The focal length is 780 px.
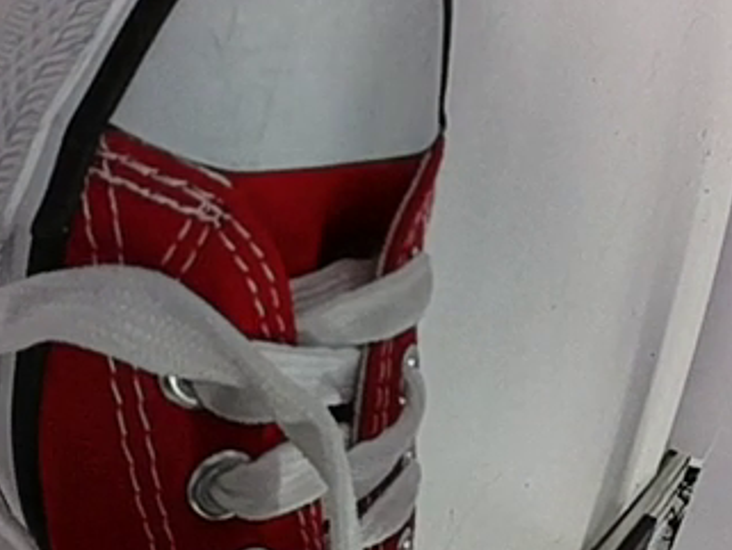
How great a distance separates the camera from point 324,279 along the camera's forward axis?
10.8 cm

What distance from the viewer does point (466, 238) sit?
0.753ft

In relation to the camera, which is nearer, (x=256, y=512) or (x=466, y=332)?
(x=256, y=512)

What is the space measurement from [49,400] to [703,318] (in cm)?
60.3

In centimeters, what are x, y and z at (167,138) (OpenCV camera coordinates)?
(-2.1, -1.5, 8.0)

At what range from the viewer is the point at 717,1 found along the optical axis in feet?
1.326

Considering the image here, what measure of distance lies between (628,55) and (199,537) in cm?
27.3

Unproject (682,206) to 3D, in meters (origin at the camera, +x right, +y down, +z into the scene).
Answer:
(0.192, -0.041, 0.442)

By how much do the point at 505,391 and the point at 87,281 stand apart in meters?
0.229

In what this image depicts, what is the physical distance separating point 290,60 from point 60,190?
30mm

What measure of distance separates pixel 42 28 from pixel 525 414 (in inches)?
10.73

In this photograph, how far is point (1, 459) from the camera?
92mm

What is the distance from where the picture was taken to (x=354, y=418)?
0.113m

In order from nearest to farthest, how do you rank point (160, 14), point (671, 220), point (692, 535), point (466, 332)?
point (160, 14) → point (466, 332) → point (671, 220) → point (692, 535)

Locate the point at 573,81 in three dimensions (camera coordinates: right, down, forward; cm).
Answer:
(7.3, -6.8, 26.1)

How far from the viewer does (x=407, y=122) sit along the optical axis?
4.43 inches

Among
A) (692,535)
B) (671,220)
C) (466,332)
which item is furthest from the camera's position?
(692,535)

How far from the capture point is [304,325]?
0.102m

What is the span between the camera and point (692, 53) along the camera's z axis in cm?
38.0

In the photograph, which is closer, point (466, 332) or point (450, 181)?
point (450, 181)

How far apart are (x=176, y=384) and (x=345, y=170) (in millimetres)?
37

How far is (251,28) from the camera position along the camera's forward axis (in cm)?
8.1

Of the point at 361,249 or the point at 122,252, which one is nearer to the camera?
the point at 122,252
